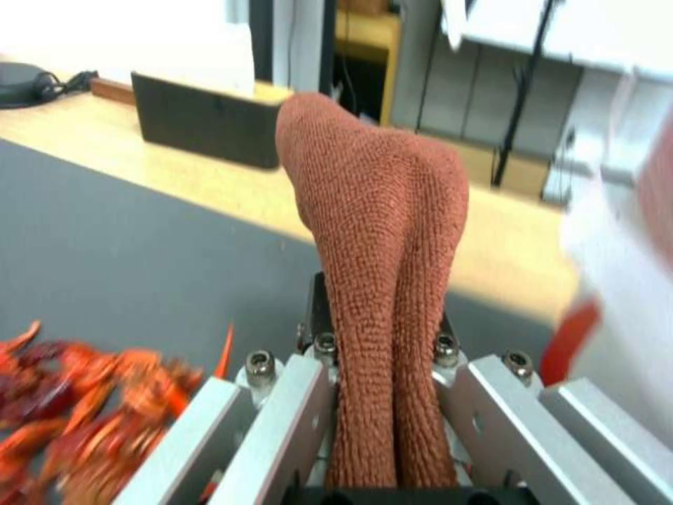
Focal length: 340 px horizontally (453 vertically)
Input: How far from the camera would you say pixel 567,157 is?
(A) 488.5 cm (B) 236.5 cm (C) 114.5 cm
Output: B
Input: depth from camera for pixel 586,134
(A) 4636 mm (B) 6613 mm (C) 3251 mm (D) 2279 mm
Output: D
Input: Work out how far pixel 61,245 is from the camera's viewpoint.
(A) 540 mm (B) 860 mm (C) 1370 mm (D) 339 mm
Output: D
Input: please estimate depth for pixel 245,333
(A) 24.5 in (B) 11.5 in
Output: B
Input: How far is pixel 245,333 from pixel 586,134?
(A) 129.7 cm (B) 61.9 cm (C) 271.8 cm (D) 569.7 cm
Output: C
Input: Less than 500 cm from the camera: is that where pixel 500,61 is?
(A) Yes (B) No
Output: A
